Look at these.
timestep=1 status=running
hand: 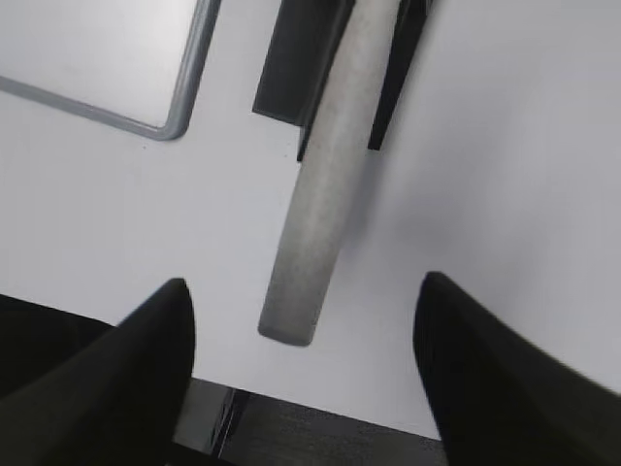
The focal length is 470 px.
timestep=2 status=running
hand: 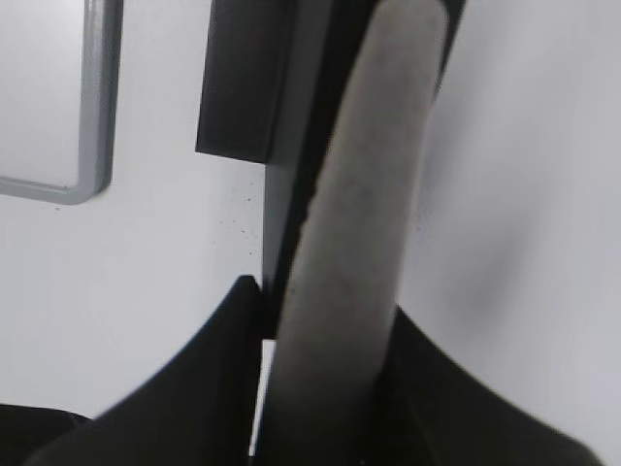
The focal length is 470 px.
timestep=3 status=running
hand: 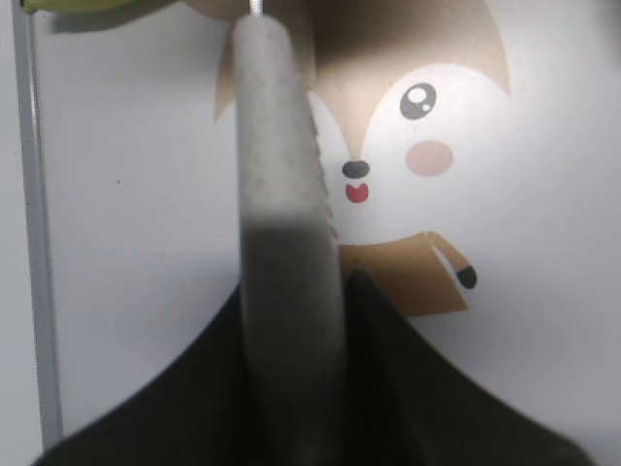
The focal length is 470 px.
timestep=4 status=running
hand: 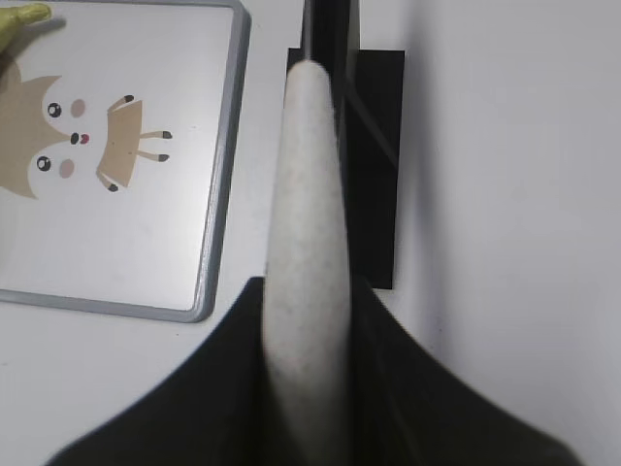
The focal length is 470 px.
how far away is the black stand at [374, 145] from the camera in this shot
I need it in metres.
0.261 metres
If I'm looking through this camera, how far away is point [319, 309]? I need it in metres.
0.093 metres
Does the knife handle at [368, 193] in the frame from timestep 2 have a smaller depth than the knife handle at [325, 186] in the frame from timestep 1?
yep
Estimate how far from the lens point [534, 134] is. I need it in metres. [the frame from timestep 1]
0.280 metres
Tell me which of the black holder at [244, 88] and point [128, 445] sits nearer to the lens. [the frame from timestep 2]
point [128, 445]
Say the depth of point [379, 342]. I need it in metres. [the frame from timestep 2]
0.079 metres
